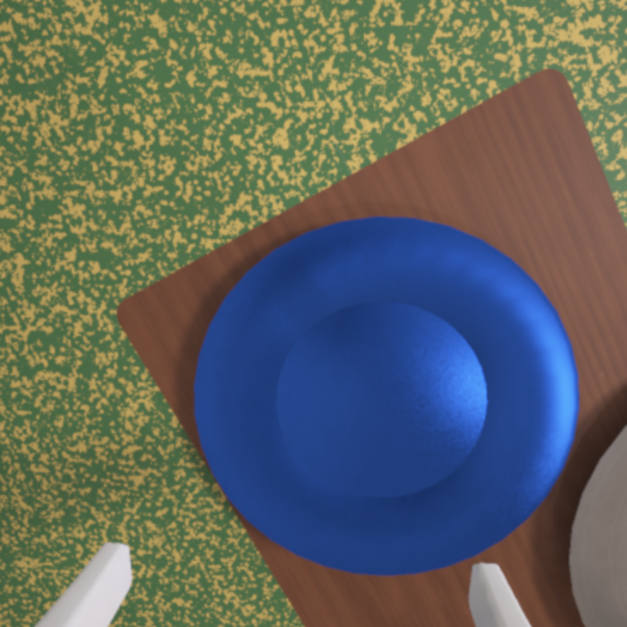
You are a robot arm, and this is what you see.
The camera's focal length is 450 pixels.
The segment joining the plate at (387,395) and the spot at (30,232) has a length of 22.3 centimetres.
Of the plate at (387,395) and the spot at (280,605), the one with the larger depth is the spot at (280,605).
The spot at (273,363) lies at roughly 25.3 centimetres from the camera.
Straight-line distance, the spot at (273,363) to the spot at (141,99): 15.7 centimetres.
Relative to the camera, the spot at (203,378) sits at a depth of 25.0 centimetres.
The actual distance between the spot at (377,262) and the spot at (203,378) is close to 11.5 centimetres.
The spot at (485,179) lies at roughly 23.0 centimetres from the camera.
Between the spot at (485,179) and the spot at (280,605), the distance is 29.2 centimetres.
